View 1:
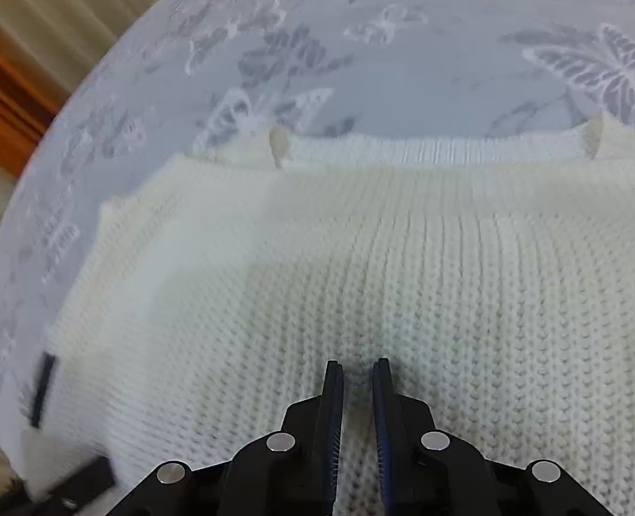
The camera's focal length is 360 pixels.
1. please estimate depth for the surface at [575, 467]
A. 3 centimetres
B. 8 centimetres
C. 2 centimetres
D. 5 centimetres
B.
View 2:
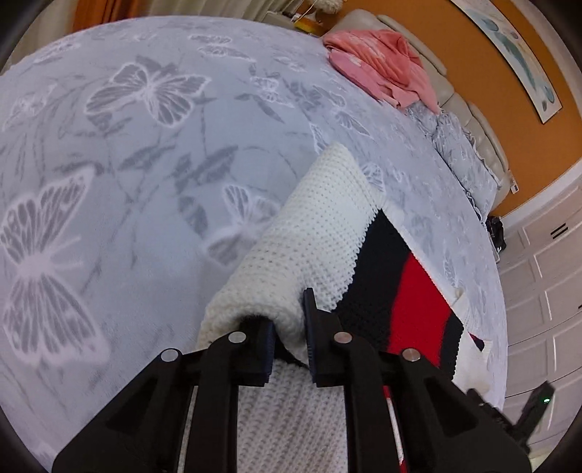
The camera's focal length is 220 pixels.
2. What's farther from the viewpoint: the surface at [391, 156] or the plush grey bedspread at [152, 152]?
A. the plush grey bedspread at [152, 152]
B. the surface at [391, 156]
B.
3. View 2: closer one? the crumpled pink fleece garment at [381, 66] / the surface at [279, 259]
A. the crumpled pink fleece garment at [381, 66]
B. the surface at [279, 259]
B.
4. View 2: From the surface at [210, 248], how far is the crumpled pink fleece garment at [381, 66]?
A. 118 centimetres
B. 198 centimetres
A.
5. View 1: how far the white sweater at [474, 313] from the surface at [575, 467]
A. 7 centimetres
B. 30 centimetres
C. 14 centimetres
A.
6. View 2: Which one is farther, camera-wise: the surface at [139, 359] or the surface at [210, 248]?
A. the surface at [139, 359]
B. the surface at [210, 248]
B.
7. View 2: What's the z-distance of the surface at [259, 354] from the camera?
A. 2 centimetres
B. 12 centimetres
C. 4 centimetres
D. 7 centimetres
D.
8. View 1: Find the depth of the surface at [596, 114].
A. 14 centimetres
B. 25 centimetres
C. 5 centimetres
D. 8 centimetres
A.
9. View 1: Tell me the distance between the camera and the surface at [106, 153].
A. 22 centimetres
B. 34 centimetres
B.
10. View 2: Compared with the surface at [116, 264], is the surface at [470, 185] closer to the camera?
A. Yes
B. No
B.
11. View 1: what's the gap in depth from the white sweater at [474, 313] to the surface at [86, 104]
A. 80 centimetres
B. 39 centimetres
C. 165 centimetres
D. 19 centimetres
B.
